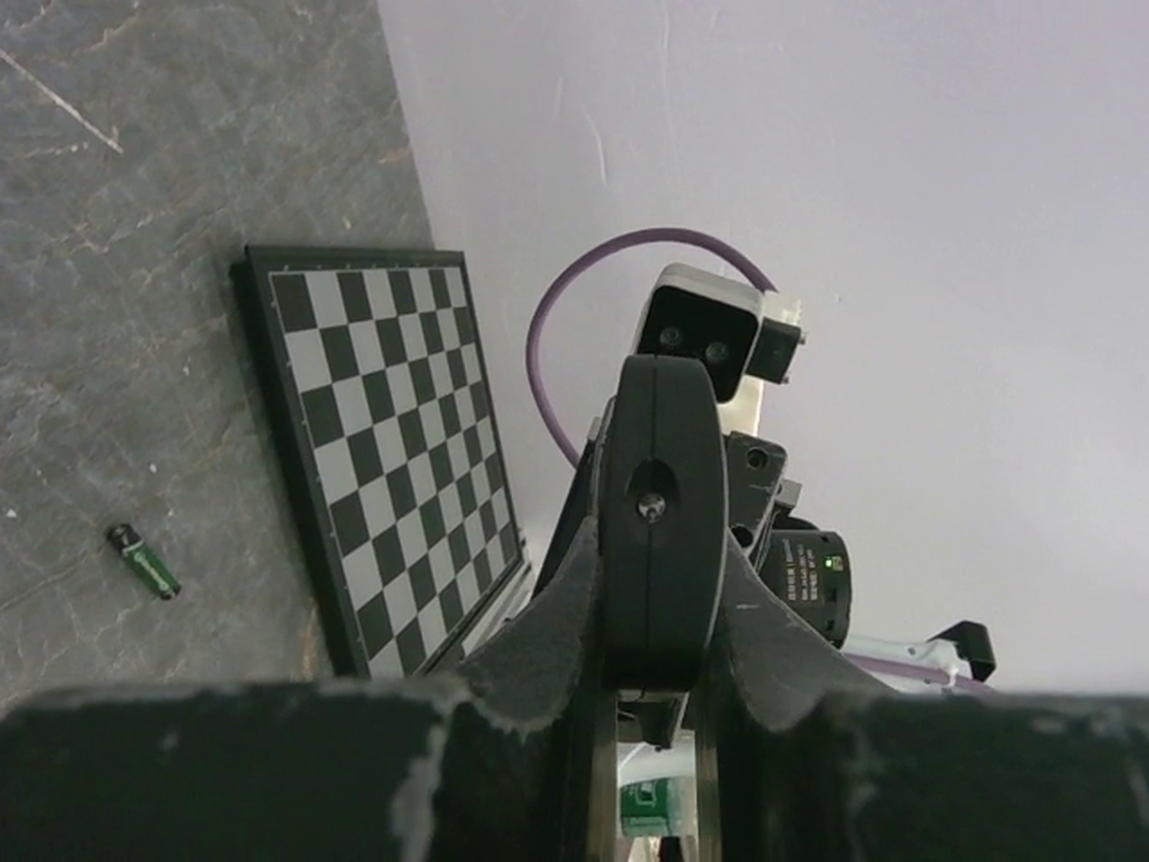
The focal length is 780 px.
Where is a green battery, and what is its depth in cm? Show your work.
Position in the image: (126, 539)
Endpoints: (115, 527), (173, 595)
Span in pixels = √((173 - 115)² + (595 - 527)²) = 89 px
Physical span ≈ 4.2 cm
Distance from the camera = focal length · physical span / span in pixels = 780 · 4.2 / 89 = 36.8 cm
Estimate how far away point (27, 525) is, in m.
0.310
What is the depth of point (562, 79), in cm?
70.4
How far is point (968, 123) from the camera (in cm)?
68.4
